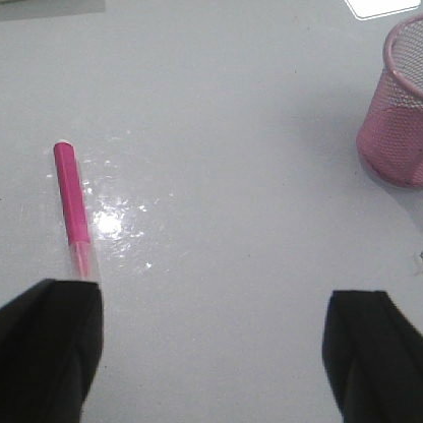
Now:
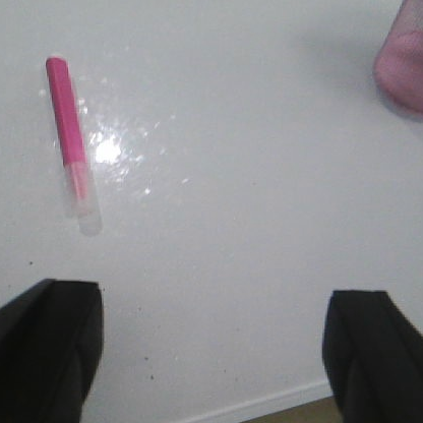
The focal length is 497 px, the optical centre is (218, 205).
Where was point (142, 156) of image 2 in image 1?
[143, 232]
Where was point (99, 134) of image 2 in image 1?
[102, 213]
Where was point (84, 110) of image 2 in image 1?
[89, 190]
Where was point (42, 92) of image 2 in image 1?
[49, 175]
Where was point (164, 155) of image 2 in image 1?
[163, 230]
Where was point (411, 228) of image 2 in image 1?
[402, 293]
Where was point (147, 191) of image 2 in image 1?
[148, 266]
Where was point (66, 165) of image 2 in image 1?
[71, 244]
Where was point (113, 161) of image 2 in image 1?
[115, 238]
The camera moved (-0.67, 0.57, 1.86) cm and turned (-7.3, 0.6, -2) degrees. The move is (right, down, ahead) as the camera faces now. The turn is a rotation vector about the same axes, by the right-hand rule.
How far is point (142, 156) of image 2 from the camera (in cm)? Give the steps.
Match in image 1: (143, 232)
Lens distortion: small
Corrected for the turn = (143, 232) rotated by (7.3, -0.6, 2) degrees = (138, 166)
Shift in y = 166 − 156 = 10 px
Pixels from centre = 166 − 205 = -39 px
Depth = (focal length × move down − pixels from centre × move ahead) / shift = (497 × 0.57 − (-39) × 1.86) / 10 = (283.29 − (-72.54)) / 10 = 355.83 / 10 = 35.6 cm
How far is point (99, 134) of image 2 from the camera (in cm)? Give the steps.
Match in image 1: (102, 213)
Lens distortion: small
Corrected for the turn = (102, 213) rotated by (7.3, -0.6, 2) degrees = (97, 145)
Shift in y = 145 − 134 = 11 px
Pixels from centre = 145 − 205 = -60 px
Depth = (focal length × move down − pixels from centre × move ahead) / shift = (497 × 0.57 − (-60) × 1.86) / 11 = (283.29 − (-111.6)) / 11 = 394.89 / 11 = 35.9 cm
